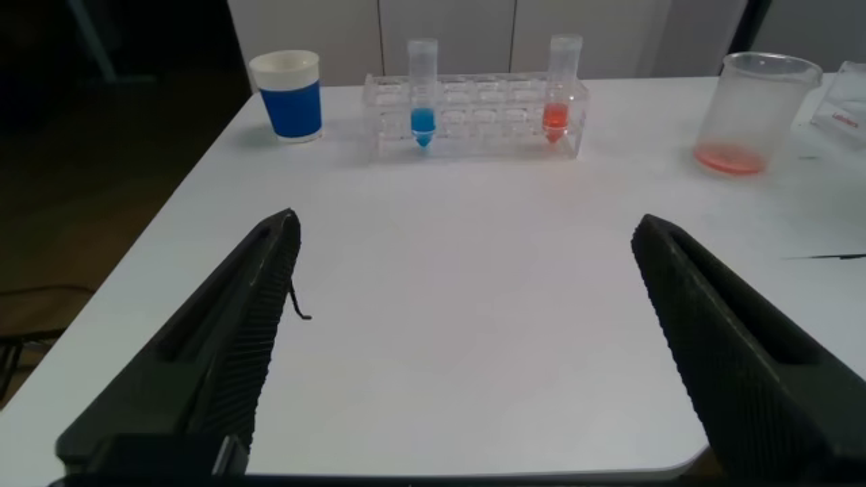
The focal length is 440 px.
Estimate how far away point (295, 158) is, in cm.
50.4
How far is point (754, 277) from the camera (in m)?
0.342
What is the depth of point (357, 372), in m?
0.285
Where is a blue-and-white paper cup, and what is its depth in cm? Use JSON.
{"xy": [284, 69], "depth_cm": 47.4}
